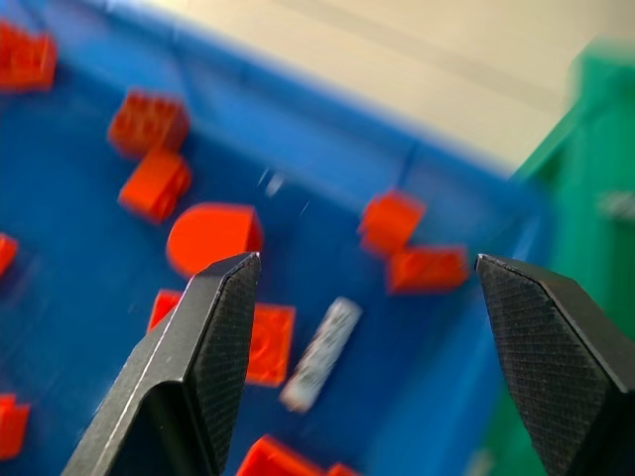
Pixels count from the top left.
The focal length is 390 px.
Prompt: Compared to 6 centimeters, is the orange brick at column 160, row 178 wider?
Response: no

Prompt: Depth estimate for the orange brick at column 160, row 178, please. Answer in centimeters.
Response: 20.2 centimeters

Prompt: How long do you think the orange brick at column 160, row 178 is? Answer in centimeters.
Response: 3.7 centimeters

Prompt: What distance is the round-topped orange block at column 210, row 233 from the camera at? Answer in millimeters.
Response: 178 millimeters

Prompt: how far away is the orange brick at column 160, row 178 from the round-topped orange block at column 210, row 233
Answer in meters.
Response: 0.049 meters

